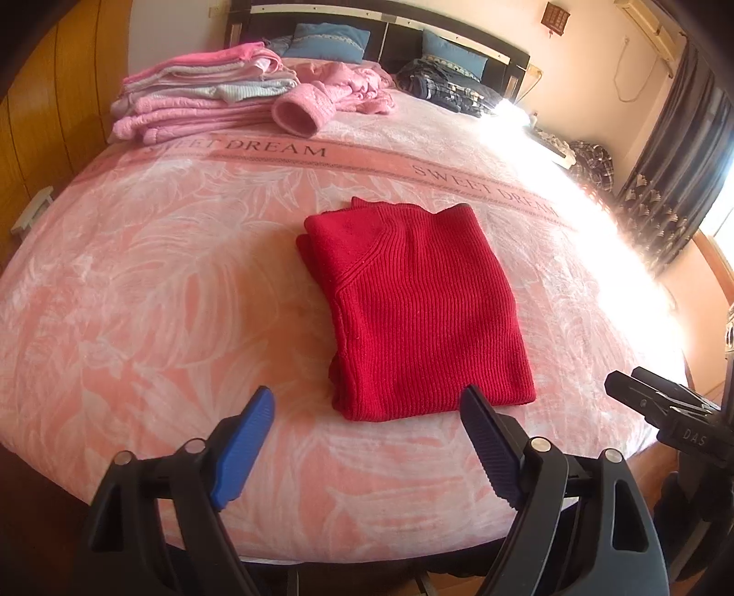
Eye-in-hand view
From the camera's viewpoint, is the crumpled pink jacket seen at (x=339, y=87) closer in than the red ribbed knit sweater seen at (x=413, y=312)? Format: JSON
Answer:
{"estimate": false}
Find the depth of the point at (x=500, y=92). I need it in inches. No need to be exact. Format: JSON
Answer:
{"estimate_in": 51}
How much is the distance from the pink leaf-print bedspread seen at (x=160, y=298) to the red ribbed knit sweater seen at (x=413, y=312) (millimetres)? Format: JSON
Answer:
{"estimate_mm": 254}
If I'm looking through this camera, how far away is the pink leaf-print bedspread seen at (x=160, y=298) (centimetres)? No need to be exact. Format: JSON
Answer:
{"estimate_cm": 23}
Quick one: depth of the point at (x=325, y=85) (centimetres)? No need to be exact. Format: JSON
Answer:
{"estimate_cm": 60}
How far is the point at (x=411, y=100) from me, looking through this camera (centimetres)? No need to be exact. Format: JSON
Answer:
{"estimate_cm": 94}
